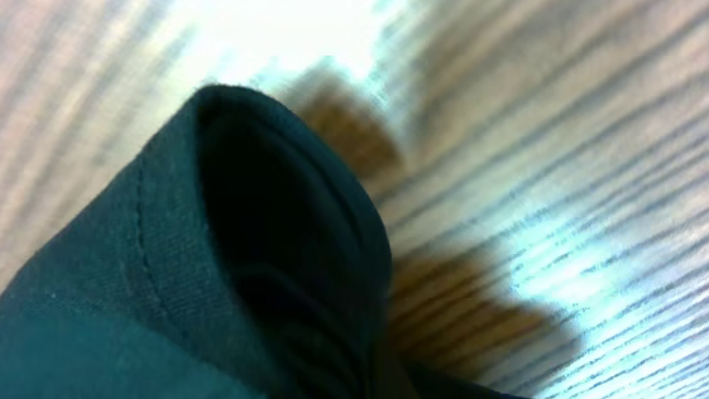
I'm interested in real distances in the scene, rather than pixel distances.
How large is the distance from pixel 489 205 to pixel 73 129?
0.398ft

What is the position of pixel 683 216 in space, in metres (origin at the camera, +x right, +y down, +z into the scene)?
(0.084, 0.004, 0.106)

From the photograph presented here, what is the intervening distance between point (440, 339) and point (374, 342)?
54 mm

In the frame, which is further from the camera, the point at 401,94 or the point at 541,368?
the point at 541,368

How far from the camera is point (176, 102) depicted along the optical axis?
111 millimetres

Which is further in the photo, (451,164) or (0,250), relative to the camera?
(0,250)

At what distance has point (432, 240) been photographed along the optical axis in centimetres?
11.7

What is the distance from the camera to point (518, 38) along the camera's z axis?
9.6cm

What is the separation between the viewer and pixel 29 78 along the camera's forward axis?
11.4 centimetres

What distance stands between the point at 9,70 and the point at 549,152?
0.493 feet

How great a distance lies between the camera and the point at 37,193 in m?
0.13

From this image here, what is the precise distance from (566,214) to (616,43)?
0.04 meters

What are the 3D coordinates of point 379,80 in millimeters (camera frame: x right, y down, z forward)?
(6, -30, 103)

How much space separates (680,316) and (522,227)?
2.06 inches

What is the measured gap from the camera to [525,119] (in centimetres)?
10.2

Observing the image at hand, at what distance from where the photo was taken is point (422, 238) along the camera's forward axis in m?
0.12

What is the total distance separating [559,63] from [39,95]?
0.14 m

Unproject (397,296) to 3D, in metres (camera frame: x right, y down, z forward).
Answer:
(0.013, 0.029, 0.124)

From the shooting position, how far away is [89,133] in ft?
0.39

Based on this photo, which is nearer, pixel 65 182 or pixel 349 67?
pixel 349 67

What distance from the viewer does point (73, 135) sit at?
4.66 inches
